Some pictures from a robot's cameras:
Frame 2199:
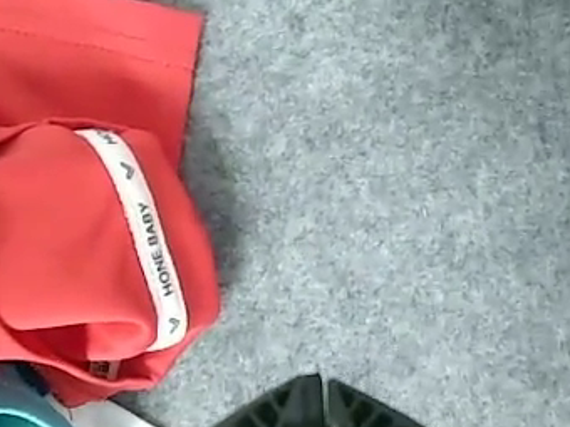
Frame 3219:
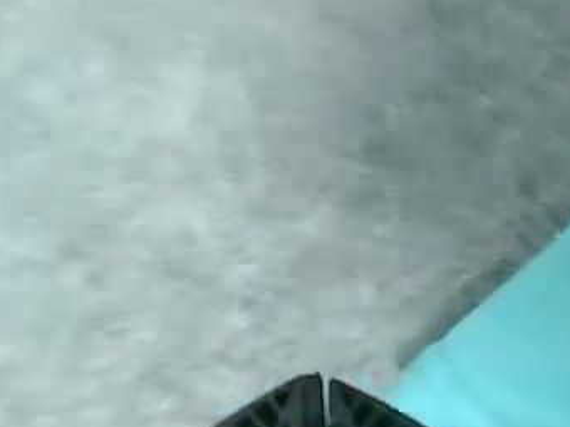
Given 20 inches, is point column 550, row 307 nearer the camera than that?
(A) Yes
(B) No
(A) Yes
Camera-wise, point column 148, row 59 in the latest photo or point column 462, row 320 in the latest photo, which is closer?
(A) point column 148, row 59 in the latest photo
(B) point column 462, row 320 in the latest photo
(B) point column 462, row 320 in the latest photo
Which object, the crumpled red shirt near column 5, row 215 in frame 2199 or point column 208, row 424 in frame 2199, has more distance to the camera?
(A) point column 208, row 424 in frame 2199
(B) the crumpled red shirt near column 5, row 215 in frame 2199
(A) point column 208, row 424 in frame 2199
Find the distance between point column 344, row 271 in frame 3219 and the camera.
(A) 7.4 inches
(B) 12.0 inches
(A) 7.4 inches
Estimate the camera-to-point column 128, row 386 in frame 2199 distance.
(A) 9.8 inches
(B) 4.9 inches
(A) 9.8 inches
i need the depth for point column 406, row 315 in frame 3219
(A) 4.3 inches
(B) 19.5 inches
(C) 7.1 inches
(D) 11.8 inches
(C) 7.1 inches
